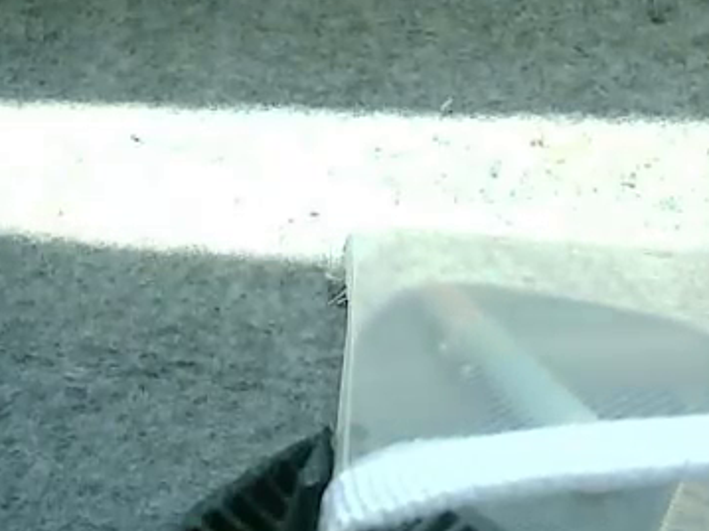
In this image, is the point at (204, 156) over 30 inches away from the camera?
no
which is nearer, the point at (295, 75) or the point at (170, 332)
The point at (170, 332), by the look of it.
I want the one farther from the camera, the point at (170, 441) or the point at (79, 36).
The point at (79, 36) is further.
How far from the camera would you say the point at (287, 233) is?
That's 12.1 inches.
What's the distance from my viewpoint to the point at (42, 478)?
Around 10.6 inches.
